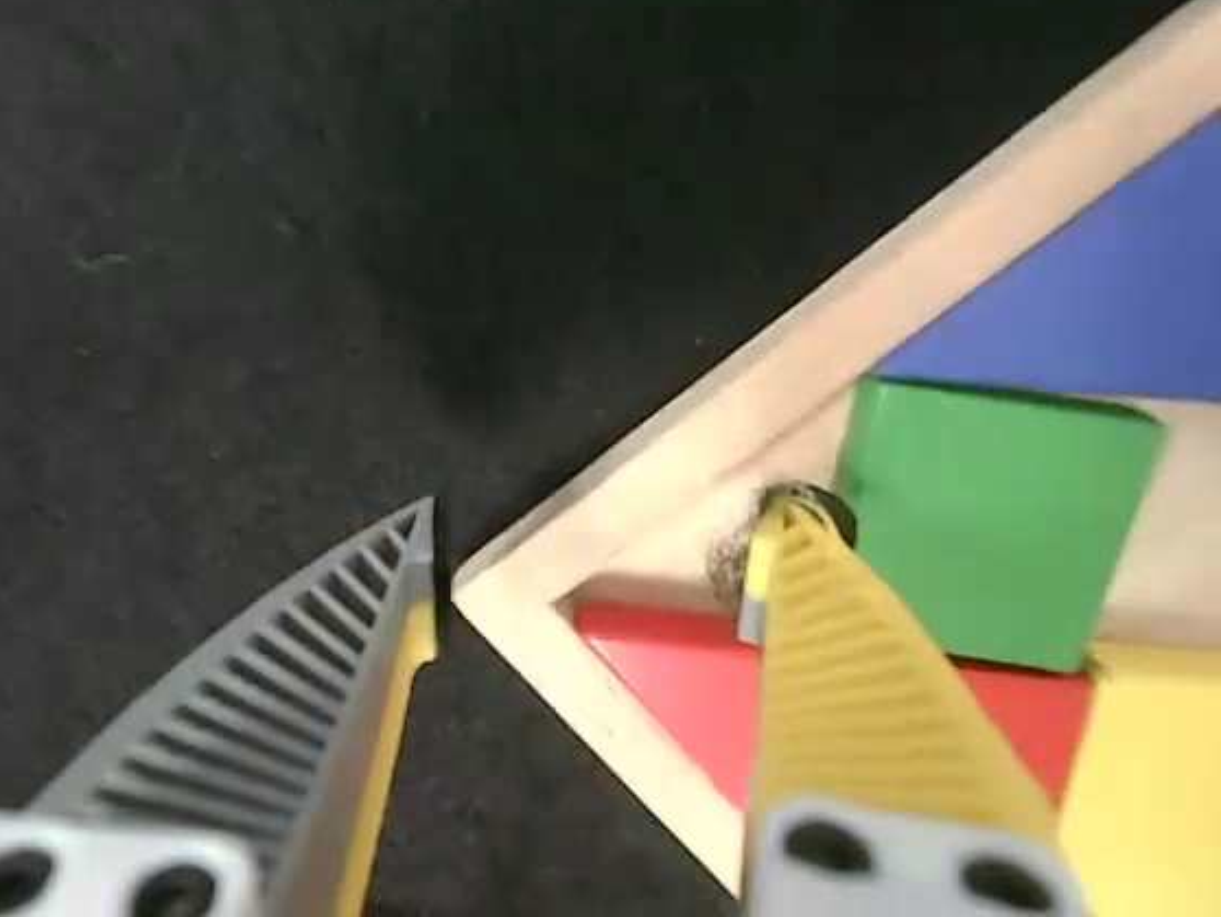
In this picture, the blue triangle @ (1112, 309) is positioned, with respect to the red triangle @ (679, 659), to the right.
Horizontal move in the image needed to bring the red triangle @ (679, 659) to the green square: right.
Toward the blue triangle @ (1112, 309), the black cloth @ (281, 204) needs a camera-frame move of 3.9 inches to the right, 0.6 inches down and 0.4 inches back.
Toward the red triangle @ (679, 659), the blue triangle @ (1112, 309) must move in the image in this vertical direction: down.
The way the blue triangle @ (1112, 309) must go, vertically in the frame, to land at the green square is down.
